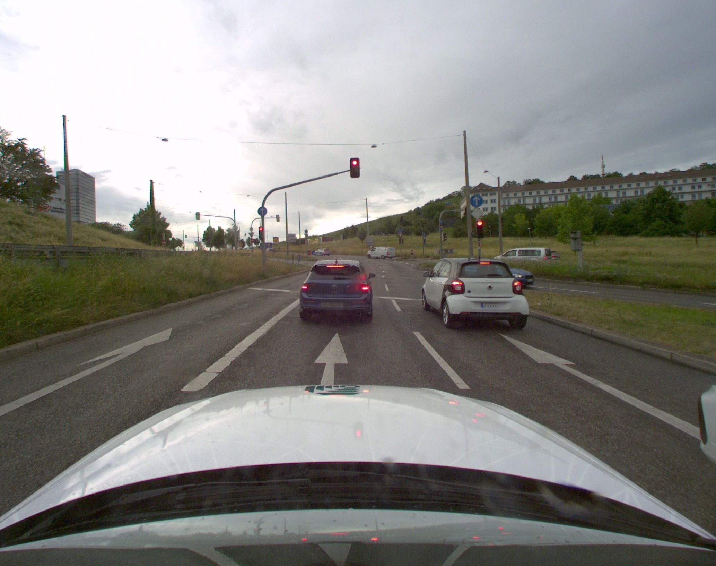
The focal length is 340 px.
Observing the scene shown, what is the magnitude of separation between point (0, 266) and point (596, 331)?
12.1 metres

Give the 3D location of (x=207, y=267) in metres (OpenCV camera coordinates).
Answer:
(-6.10, -0.60, 12.99)

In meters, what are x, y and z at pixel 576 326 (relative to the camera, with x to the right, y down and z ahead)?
(4.42, 0.86, 7.45)

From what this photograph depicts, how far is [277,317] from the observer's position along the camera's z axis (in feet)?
27.3

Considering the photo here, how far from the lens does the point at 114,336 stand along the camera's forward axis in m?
6.21

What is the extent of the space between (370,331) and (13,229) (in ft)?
107

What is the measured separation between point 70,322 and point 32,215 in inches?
1524

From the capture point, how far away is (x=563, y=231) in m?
42.0

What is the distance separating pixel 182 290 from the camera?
34.9ft

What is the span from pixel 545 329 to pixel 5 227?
115ft

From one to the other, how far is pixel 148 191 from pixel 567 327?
53152 millimetres

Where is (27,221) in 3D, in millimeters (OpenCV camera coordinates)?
(-29928, -5389, 27379)

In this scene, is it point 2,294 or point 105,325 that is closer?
point 2,294

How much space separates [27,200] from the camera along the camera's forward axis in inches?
1408

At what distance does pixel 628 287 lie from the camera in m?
18.3

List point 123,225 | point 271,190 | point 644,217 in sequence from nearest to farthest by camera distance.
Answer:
point 271,190, point 123,225, point 644,217

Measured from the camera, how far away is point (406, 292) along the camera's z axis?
48.2 feet

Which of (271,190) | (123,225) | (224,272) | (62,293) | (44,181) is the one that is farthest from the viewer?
(123,225)

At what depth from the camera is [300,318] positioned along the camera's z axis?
825cm

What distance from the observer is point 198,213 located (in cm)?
4189

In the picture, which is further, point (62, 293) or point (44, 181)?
point (44, 181)

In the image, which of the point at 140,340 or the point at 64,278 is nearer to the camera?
the point at 140,340

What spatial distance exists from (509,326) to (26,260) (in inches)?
423
